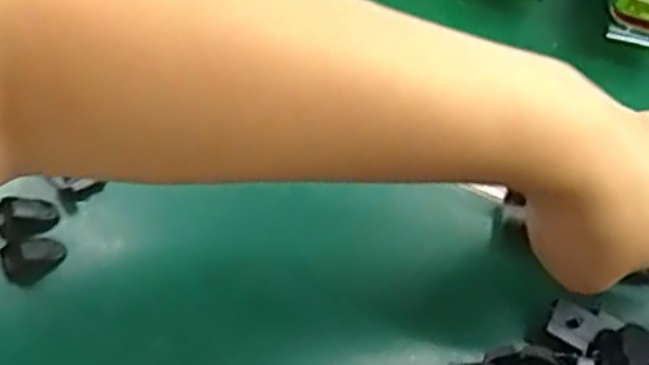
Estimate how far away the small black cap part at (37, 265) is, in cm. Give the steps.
Edge pixels: (0, 256), (66, 256)
Real span: about 3.1 cm
Apparent span = 66 - 0 = 66 px
Focal length: about 760 px
Depth = focal length * real span / apparent span = 760 * 3.1 / 66 = 35.7 cm
